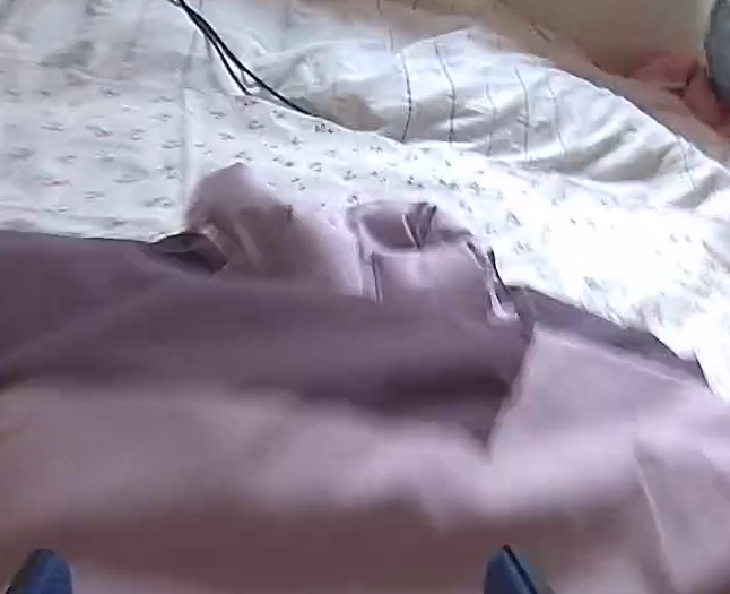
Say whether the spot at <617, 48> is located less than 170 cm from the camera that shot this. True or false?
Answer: true
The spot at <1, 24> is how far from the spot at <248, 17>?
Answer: roughly 271 mm
